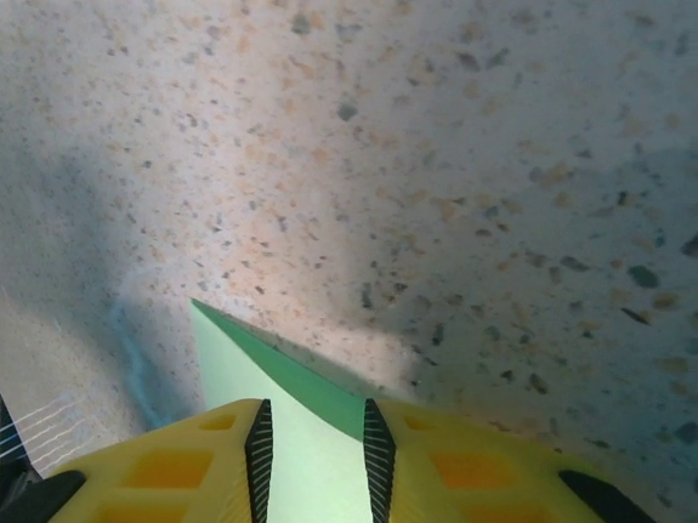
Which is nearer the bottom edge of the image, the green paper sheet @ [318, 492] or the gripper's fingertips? the green paper sheet @ [318, 492]
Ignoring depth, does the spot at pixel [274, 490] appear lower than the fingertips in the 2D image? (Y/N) Y
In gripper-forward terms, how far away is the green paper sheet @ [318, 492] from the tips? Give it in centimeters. 2
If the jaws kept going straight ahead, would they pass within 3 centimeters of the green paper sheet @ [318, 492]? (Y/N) N
